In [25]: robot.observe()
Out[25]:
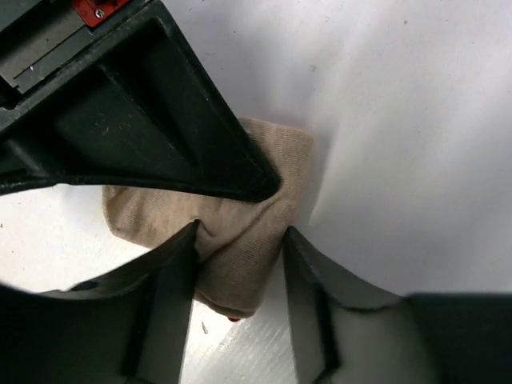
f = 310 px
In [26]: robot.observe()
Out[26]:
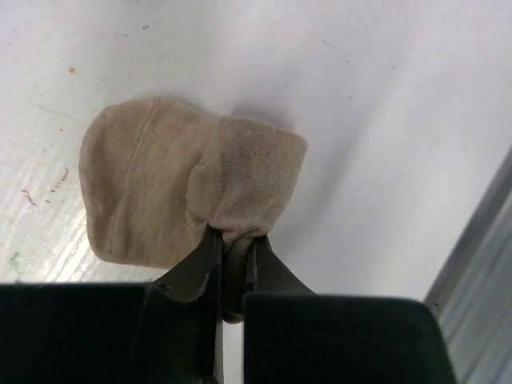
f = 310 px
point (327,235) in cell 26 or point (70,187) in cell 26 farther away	Point (327,235) in cell 26
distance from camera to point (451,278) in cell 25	13.1cm
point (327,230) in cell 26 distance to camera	17.8cm
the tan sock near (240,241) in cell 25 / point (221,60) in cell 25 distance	10.3cm
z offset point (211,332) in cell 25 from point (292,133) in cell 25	2.2cm
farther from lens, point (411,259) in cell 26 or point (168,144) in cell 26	Point (411,259) in cell 26
